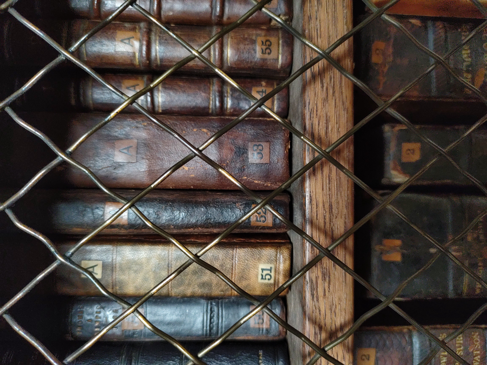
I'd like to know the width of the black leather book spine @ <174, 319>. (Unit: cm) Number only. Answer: 3.4
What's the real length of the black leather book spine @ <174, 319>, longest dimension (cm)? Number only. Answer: 18.5
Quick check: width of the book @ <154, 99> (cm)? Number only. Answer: 3.0
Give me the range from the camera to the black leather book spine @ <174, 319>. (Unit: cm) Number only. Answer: 28.3
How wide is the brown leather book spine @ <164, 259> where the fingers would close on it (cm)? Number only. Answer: 4.9
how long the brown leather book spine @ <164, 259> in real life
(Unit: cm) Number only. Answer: 19.9
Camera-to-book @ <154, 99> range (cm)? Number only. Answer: 28.5
